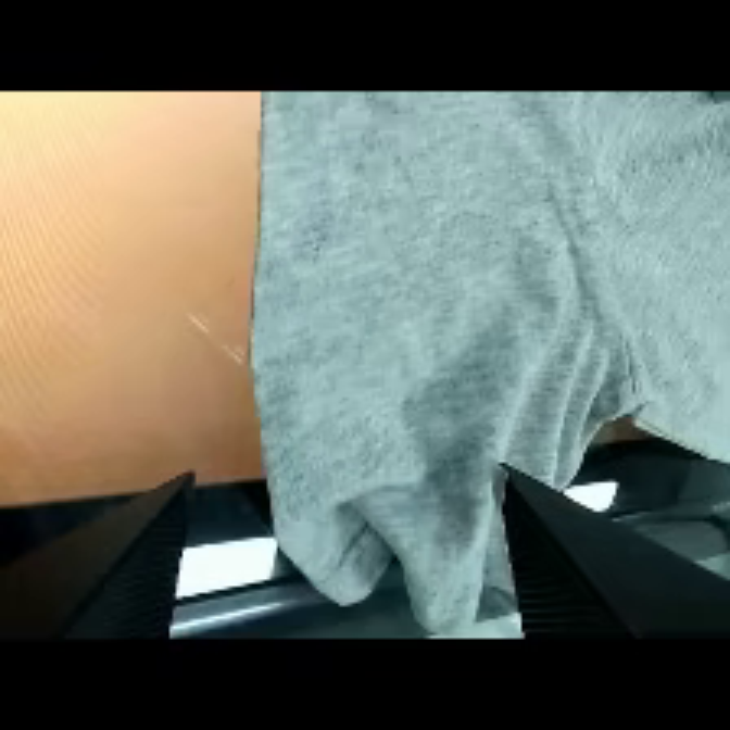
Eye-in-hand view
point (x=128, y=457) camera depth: 0.20 m.
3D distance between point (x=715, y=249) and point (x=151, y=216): 0.22 m.
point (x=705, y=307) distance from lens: 0.31 m.
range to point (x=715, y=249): 0.30 m.
